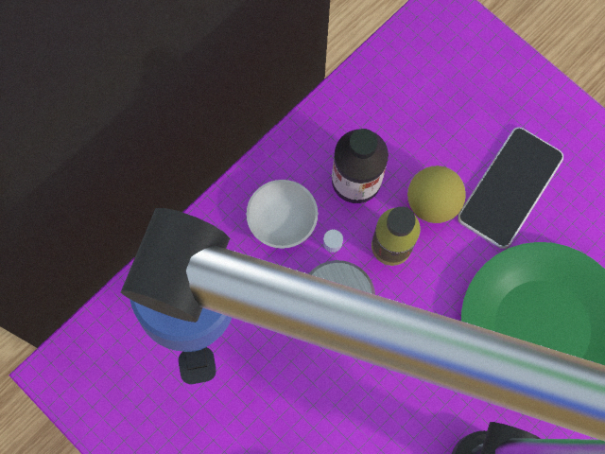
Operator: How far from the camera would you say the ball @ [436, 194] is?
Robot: 1.070 m
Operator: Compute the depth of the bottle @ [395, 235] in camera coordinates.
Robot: 1.027 m
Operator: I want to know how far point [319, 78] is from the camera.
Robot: 1.854 m
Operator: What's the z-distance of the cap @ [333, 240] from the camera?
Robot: 1.101 m
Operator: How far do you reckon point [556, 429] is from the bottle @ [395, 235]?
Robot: 0.287 m
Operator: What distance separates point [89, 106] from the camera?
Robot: 1.197 m
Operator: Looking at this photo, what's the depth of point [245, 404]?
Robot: 1.069 m
